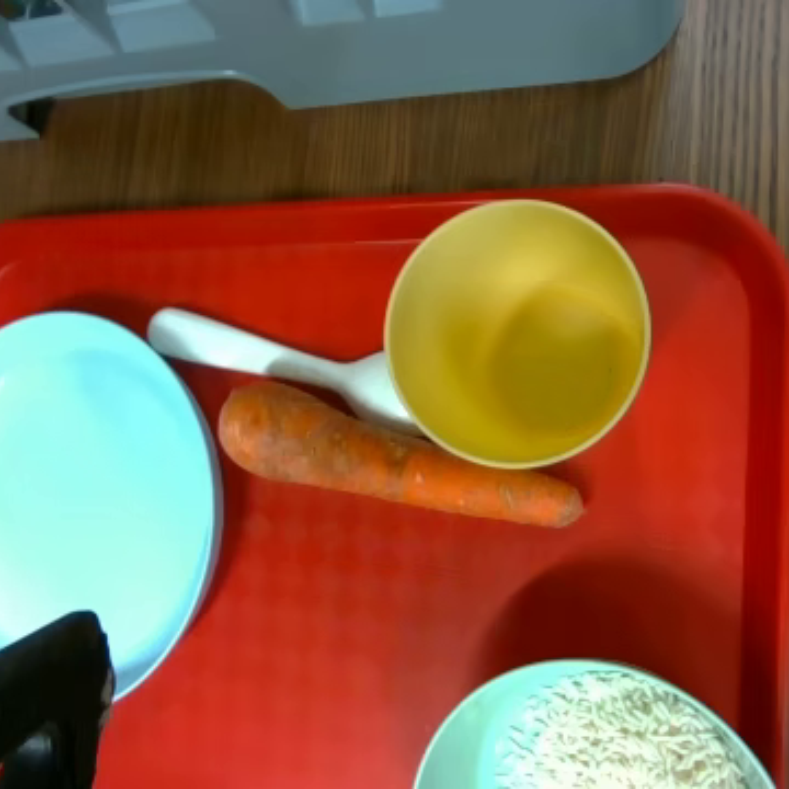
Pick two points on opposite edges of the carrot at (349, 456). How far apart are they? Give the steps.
Physical size ≈ 13.6 cm
Opposite edges: (222, 414), (557, 525)
Size in the image = √((557 − 222)² + (525 − 414)²) = 353 px
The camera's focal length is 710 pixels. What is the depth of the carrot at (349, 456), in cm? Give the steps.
Distance from the camera = focal length × physical size / size in the image = 710 × 13.6 / 353 = 27.4 cm
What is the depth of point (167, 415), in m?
0.326
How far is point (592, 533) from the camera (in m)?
0.270
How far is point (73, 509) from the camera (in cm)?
33.8
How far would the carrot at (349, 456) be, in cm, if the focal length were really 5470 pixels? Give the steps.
Distance from the camera = focal length × physical size / size in the image = 5470 × 13.6 / 353 = 210.7 cm
